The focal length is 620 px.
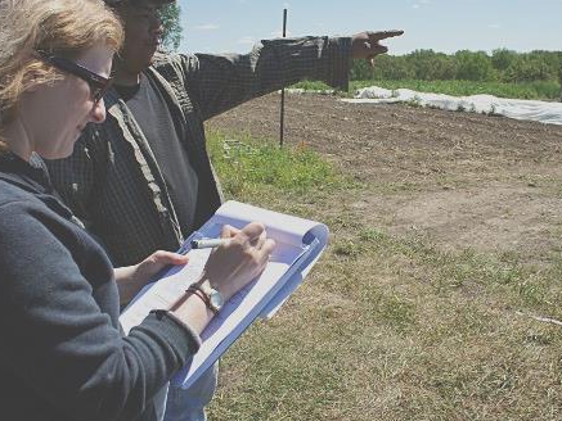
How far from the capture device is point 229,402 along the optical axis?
3188mm

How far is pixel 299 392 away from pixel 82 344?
95.7 inches

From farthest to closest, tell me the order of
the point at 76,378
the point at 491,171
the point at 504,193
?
the point at 491,171, the point at 504,193, the point at 76,378

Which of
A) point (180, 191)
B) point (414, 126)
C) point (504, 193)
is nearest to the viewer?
point (180, 191)

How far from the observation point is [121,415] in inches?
40.8

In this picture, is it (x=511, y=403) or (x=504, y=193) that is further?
(x=504, y=193)

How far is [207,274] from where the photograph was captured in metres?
1.29

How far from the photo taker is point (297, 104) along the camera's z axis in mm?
21862

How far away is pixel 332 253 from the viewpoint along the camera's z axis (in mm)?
5396

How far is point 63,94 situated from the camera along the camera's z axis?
3.41ft

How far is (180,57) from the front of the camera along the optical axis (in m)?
2.21

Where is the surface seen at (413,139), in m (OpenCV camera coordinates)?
(2.82, -1.52, 12.99)

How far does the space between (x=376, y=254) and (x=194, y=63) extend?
11.1 ft

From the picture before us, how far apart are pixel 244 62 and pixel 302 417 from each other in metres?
1.73

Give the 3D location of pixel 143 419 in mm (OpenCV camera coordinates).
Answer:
(-272, 415, 1277)

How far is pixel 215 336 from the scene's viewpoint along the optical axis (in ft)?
4.18

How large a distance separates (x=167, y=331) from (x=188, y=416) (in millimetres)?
1154

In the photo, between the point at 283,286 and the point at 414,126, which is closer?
the point at 283,286

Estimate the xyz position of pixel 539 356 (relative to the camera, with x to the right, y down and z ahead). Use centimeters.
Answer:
(146, 83, 342)

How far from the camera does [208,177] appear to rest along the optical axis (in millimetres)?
2162

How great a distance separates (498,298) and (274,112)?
15367mm

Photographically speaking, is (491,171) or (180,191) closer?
(180,191)

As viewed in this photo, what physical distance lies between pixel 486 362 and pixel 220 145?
282 inches
